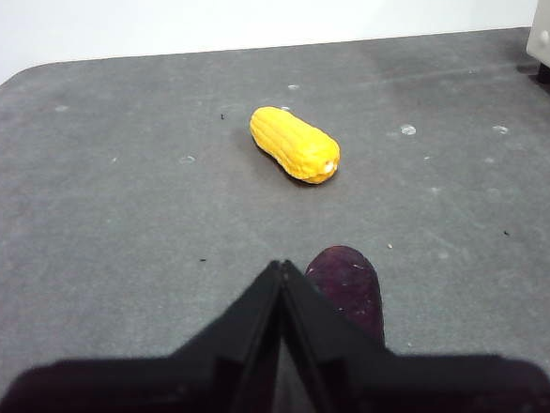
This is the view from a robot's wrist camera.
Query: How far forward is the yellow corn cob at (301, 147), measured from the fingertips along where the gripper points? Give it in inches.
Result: 9.6 inches
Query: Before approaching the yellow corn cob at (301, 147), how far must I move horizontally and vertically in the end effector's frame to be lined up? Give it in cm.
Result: 1.7 centimetres right / 2.3 centimetres down
